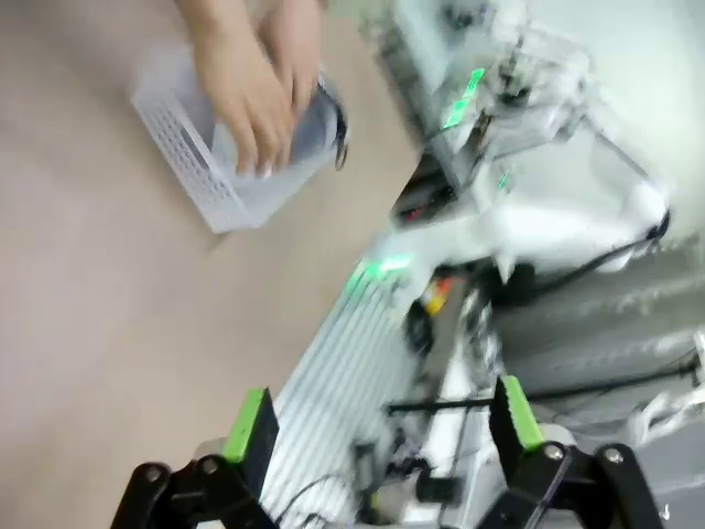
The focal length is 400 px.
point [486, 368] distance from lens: 126 cm
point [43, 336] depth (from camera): 27 cm
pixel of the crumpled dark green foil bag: not visible
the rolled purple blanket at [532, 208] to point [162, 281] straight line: not found
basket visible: yes
